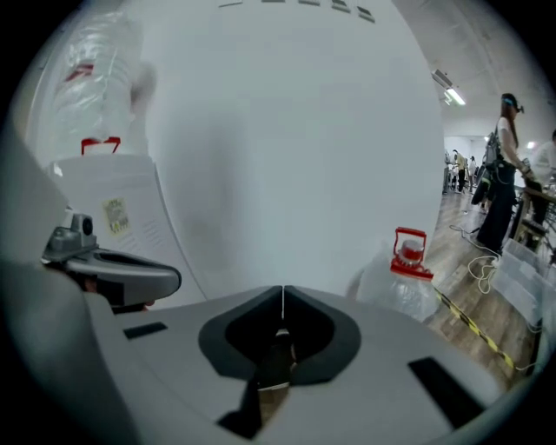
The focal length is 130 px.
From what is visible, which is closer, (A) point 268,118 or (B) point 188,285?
(A) point 268,118

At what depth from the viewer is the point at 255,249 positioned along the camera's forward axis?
41.4cm

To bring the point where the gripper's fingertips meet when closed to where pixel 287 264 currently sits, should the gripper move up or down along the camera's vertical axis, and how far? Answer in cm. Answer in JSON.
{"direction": "down", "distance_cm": 10.1}

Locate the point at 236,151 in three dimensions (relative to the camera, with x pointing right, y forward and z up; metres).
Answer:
(-0.117, 0.311, 0.183)

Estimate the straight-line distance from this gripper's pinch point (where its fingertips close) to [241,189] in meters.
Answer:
0.297

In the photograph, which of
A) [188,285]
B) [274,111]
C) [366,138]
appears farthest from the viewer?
[188,285]

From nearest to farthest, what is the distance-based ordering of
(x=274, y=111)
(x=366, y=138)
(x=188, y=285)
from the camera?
(x=274, y=111) → (x=366, y=138) → (x=188, y=285)

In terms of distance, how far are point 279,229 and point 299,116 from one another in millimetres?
329

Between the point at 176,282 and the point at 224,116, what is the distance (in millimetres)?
381

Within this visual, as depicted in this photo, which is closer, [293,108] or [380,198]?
[293,108]

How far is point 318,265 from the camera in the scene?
467 mm

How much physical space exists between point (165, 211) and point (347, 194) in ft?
1.883

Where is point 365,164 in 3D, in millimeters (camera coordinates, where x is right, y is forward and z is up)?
(268, 358, 181)

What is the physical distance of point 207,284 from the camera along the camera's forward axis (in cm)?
44.2

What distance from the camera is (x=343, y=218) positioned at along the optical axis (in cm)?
41.2

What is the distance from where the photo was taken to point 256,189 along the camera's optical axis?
0.351 m

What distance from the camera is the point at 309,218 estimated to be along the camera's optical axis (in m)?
0.399

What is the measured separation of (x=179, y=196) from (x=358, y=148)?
560mm

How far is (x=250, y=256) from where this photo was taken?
42.2 centimetres

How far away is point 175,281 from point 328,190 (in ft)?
1.302

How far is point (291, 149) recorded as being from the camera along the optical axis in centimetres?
32.6

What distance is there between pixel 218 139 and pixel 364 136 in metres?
0.429

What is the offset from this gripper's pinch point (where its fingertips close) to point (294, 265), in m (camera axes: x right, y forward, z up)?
(0.056, 0.348, -0.106)

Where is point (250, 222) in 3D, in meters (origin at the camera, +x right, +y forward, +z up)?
(-0.091, 0.382, -0.005)

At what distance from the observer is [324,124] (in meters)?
0.308

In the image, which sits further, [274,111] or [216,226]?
[216,226]

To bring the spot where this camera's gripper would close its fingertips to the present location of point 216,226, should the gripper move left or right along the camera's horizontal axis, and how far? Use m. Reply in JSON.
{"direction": "left", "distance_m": 0.188}
